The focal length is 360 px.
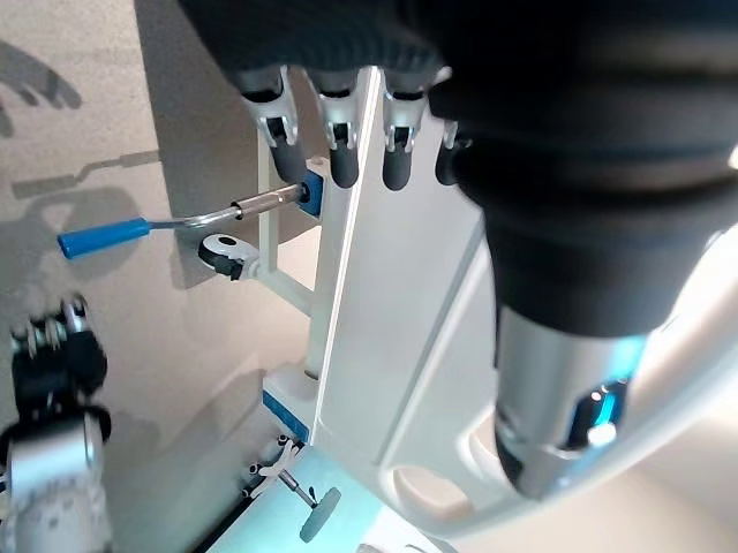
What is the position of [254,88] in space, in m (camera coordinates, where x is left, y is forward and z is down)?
(0.037, 0.109, -0.063)

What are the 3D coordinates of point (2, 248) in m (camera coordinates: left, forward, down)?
(0.534, 0.511, -0.072)

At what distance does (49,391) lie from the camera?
1.004ft

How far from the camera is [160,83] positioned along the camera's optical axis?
1.844 ft

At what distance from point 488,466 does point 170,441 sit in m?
0.980

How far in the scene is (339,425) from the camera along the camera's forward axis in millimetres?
480

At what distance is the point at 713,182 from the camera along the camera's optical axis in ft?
0.153

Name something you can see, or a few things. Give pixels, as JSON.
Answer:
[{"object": "blue handle", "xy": [104, 239]}]

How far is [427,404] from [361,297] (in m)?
0.126

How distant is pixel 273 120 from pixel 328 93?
0.025m

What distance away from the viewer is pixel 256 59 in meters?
0.074

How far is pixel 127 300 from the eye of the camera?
704 mm

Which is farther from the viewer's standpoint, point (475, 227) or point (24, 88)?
point (24, 88)

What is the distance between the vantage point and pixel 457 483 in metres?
0.389

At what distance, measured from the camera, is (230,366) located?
1061 mm

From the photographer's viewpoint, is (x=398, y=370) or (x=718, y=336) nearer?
(x=718, y=336)

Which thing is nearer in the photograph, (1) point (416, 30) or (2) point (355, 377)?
(1) point (416, 30)

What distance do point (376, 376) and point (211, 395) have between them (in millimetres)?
857
